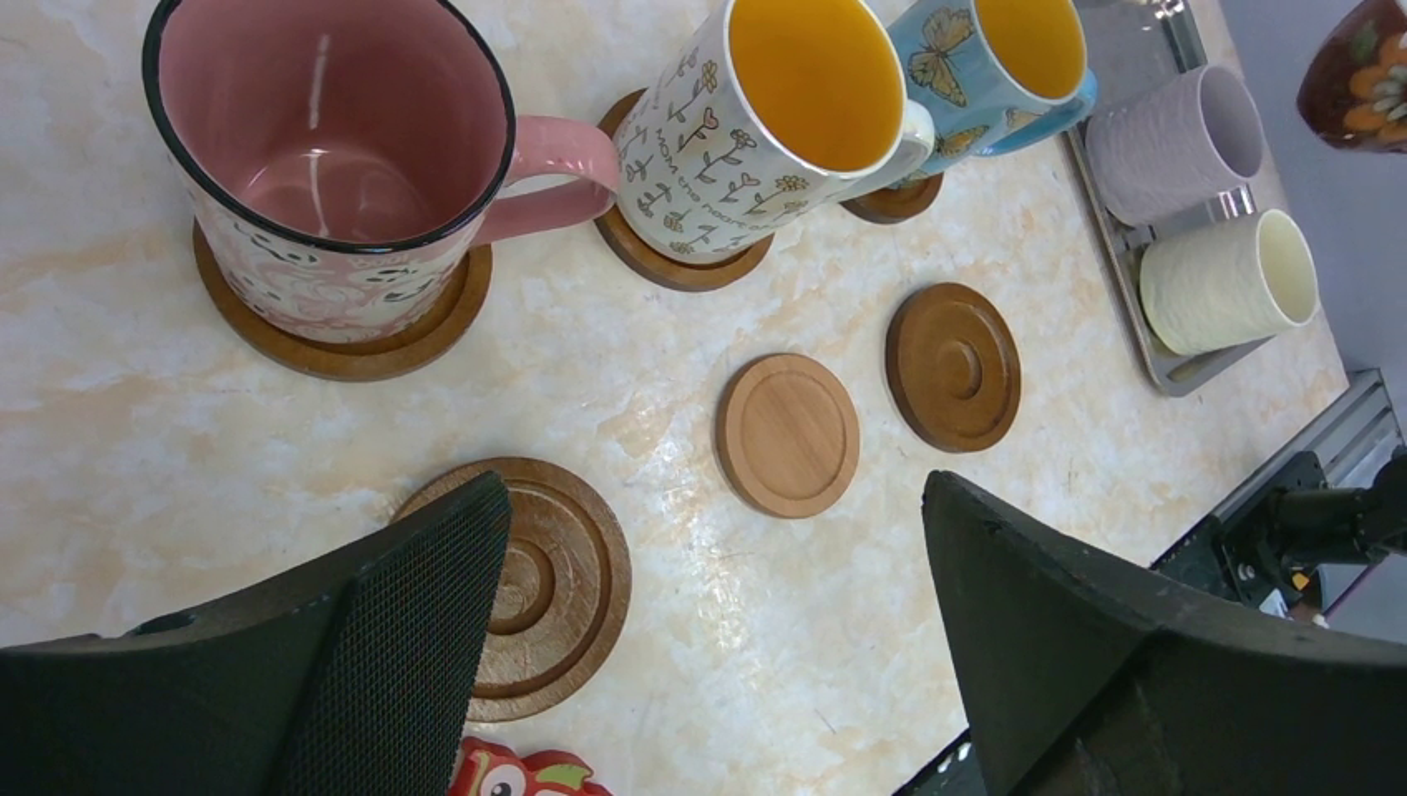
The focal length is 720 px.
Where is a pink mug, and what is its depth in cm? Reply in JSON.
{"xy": [349, 141], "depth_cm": 28.0}
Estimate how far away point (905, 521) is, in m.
0.43
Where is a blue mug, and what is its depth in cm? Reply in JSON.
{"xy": [999, 75], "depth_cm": 33.3}
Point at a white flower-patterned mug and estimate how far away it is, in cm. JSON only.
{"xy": [818, 106], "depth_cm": 31.8}
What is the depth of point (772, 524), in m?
0.38
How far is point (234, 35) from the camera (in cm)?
19.6
